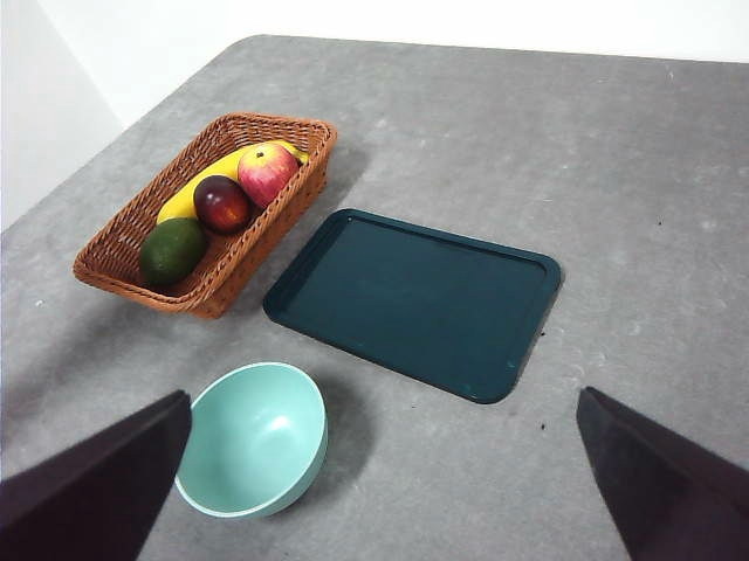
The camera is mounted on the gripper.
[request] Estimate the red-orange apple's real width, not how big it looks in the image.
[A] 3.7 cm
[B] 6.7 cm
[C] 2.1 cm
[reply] [B]
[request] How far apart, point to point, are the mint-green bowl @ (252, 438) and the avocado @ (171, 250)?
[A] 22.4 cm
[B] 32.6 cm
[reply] [A]
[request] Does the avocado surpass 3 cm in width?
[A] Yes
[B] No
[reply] [A]
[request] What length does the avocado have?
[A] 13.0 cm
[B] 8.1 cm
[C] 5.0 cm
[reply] [B]
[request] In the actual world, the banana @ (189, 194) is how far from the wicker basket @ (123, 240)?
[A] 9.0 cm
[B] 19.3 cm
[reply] [A]
